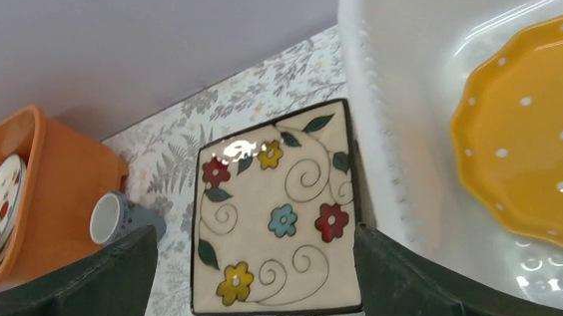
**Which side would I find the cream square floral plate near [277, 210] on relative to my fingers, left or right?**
right

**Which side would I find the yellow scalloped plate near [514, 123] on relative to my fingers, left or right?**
right

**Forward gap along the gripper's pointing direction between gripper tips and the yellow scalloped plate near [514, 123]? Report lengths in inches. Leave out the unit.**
6.6

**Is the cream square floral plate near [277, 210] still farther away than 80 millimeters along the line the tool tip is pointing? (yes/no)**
yes

